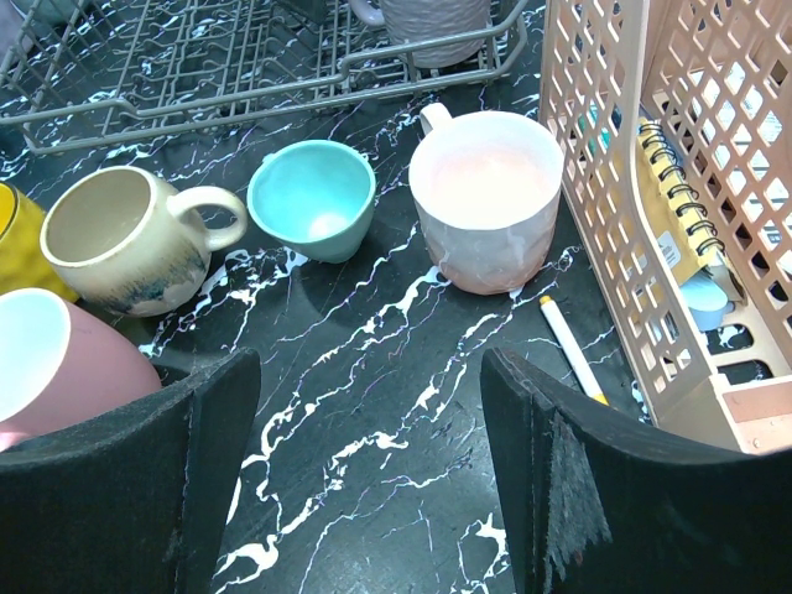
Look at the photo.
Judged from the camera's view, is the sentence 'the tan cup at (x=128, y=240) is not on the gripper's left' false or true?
false
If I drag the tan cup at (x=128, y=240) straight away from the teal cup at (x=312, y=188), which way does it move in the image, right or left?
left
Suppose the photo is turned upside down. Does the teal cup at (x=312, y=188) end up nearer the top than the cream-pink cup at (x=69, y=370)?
no
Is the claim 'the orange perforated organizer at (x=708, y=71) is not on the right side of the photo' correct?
no
